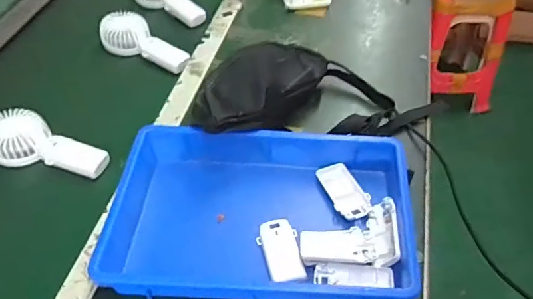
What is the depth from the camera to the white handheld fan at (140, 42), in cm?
82.2
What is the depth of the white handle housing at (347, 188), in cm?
61.7
